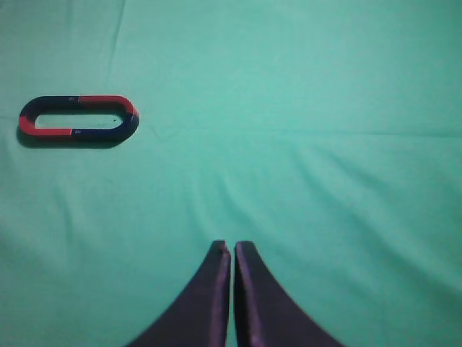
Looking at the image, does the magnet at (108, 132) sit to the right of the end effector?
no
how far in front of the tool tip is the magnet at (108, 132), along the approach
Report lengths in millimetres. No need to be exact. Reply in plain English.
354 millimetres in the pointing direction.
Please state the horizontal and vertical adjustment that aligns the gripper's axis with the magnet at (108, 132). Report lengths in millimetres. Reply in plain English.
It's 155 millimetres to the left and 90 millimetres down in the gripper's frame.
